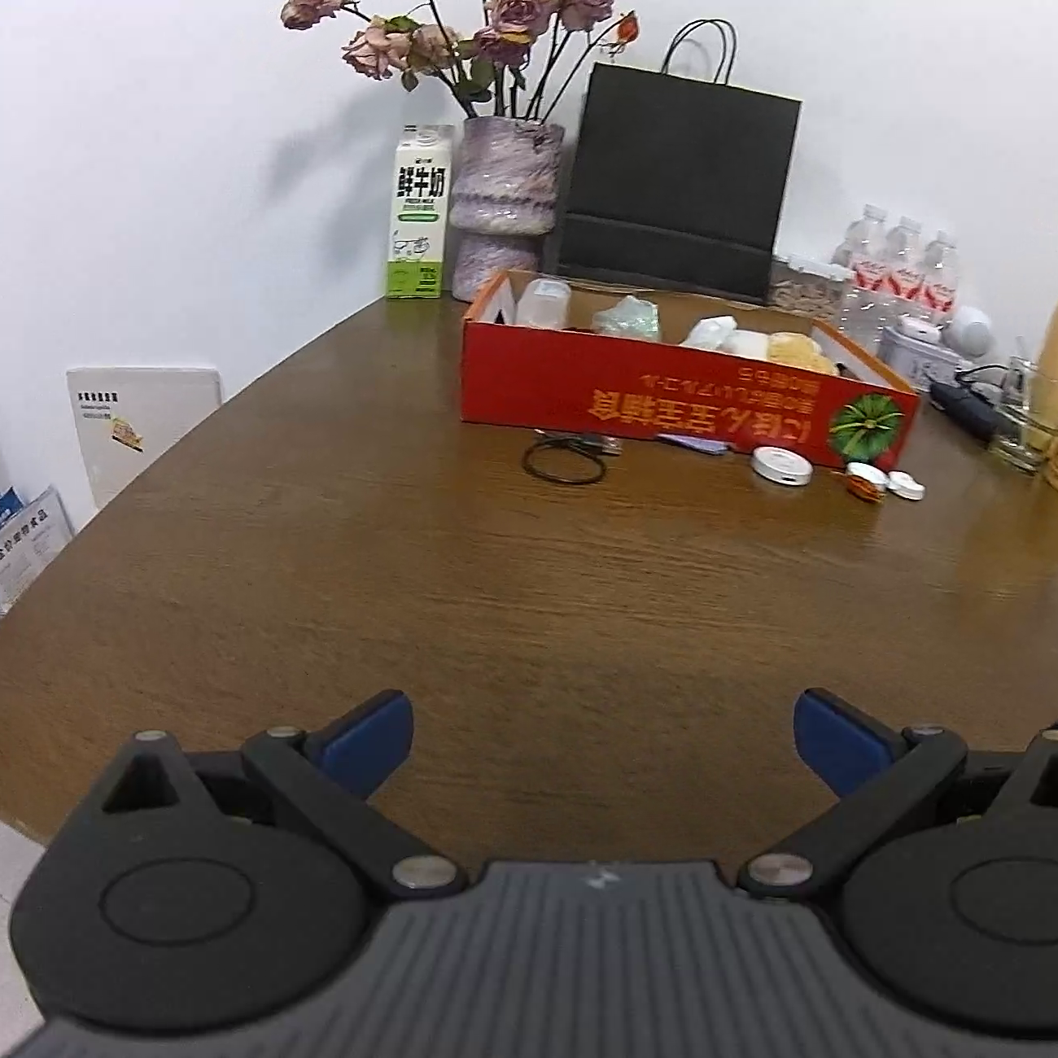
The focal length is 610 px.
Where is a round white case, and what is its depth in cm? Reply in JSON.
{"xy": [781, 468], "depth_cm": 39.1}
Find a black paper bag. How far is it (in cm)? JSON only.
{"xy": [674, 190], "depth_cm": 62.4}
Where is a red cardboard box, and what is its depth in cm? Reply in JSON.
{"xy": [674, 406], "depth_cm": 39.5}
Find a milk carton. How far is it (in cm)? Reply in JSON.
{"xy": [421, 212], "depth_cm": 64.9}
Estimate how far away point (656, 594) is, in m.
0.276
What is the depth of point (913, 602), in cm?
30.1
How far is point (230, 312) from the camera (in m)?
0.801
